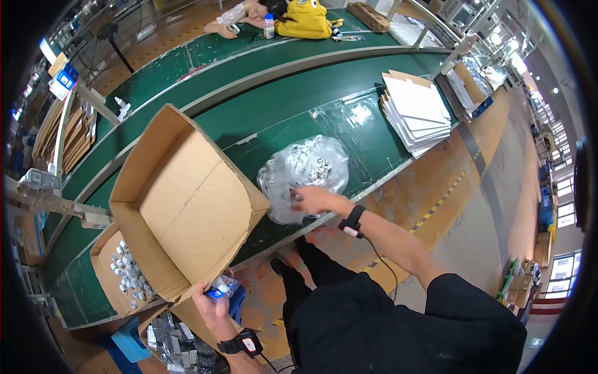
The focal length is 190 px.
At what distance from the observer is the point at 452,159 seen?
178.5cm

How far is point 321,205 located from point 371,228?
0.437ft

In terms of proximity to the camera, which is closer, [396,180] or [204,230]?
[204,230]

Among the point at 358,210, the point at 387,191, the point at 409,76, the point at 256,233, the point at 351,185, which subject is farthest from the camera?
the point at 387,191

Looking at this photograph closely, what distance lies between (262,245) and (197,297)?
13.01 inches

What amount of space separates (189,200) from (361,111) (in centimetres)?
77.8

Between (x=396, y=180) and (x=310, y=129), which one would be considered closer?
(x=310, y=129)

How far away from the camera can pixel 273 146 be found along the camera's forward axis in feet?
2.331

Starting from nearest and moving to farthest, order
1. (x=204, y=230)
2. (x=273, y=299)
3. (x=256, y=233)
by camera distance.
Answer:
(x=204, y=230) → (x=256, y=233) → (x=273, y=299)

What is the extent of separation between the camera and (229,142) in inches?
27.81

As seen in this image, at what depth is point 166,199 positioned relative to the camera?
0.534 metres

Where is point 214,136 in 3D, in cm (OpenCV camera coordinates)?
(-33.6, -19.5, 70.7)

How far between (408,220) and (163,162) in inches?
71.94

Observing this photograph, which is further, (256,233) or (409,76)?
(409,76)

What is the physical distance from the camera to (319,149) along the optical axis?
0.680 meters

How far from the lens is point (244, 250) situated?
61.4 centimetres

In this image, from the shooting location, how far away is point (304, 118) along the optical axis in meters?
0.759

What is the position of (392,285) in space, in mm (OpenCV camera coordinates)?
(813, 873, 1331)

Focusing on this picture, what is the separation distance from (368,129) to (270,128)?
0.421m

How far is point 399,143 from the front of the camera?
783mm

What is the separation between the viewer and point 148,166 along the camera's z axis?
1.739ft

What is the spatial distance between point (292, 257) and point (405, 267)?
1028 mm

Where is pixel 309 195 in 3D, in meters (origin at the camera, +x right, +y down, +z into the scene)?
(0.030, 0.028, 0.482)
